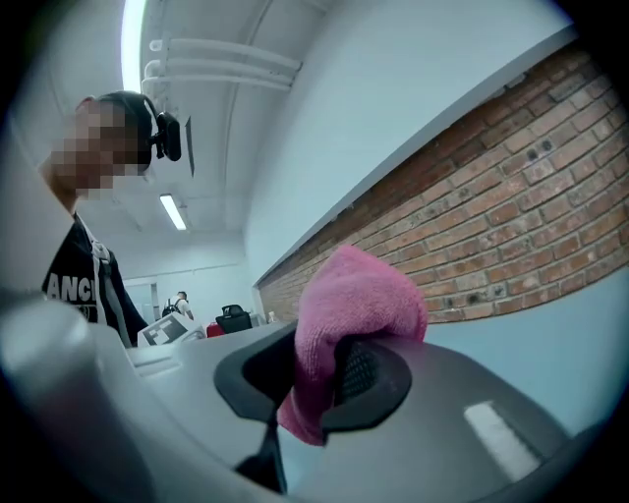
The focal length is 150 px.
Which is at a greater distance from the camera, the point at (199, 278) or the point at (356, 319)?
point at (199, 278)

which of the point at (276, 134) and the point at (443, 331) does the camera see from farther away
point at (276, 134)

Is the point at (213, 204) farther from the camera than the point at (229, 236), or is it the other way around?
point at (229, 236)

